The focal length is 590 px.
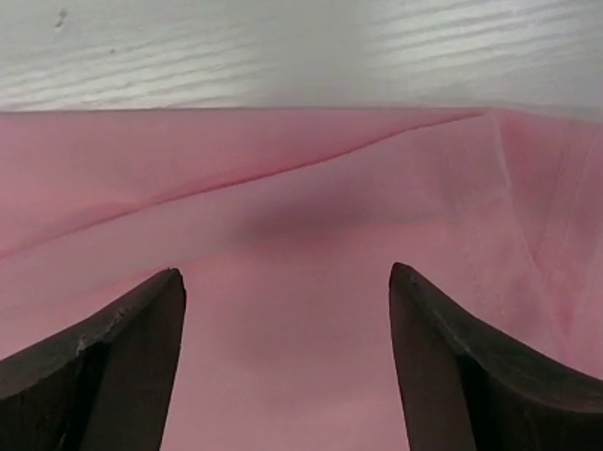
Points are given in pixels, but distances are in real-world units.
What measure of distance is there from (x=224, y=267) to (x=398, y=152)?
71mm

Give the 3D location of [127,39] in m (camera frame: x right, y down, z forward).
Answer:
(-0.055, -0.059, 0.183)

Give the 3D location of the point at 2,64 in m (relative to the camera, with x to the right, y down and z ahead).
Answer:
(-0.097, -0.052, 0.187)

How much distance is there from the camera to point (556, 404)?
63mm

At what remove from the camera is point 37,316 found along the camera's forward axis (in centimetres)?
21.2

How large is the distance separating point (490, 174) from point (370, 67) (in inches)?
2.06

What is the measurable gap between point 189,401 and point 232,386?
1.8 cm

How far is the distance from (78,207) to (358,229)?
95 millimetres

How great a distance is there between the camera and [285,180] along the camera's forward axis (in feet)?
0.632

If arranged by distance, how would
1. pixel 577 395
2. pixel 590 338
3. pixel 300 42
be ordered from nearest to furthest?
pixel 577 395 → pixel 300 42 → pixel 590 338

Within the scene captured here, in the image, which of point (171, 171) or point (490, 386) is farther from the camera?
point (171, 171)

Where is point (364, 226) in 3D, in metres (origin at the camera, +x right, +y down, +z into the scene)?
(0.021, 0.000, 0.195)

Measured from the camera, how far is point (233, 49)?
0.182m

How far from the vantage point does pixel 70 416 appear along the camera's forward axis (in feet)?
0.258

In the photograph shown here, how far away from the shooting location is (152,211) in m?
0.198

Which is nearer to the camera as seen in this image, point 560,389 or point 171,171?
point 560,389

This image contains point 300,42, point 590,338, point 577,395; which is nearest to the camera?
point 577,395

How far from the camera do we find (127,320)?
10.6 cm

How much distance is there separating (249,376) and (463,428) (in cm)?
14.3

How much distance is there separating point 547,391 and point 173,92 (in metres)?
0.150

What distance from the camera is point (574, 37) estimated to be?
0.576ft

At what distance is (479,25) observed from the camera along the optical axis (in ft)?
0.578

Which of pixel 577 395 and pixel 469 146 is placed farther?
pixel 469 146
